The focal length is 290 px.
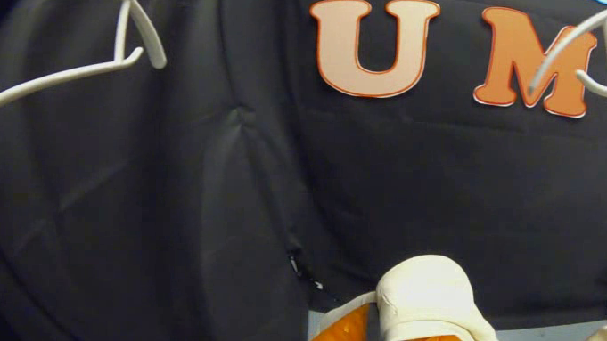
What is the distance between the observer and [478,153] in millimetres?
697

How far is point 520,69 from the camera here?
21.76 inches

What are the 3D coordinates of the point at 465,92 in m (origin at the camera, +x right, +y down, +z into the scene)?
(0.419, -0.246, 0.644)

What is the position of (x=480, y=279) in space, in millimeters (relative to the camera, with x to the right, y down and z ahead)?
(657, 491, 870)

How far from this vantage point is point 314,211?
1038 mm

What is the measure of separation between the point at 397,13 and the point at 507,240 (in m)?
0.901

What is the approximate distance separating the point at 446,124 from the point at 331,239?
65.3 cm

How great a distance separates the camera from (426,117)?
71.6cm

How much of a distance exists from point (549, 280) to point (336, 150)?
1062 mm

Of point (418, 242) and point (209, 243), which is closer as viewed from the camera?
point (209, 243)

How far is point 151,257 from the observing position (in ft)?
1.952

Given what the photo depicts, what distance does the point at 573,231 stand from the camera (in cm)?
64.5

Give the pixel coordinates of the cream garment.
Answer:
(438, 296)

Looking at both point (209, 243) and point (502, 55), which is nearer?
point (502, 55)

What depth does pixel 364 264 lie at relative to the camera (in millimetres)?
1047

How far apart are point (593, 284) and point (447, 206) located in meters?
0.983

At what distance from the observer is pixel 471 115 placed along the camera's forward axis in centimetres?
66.3
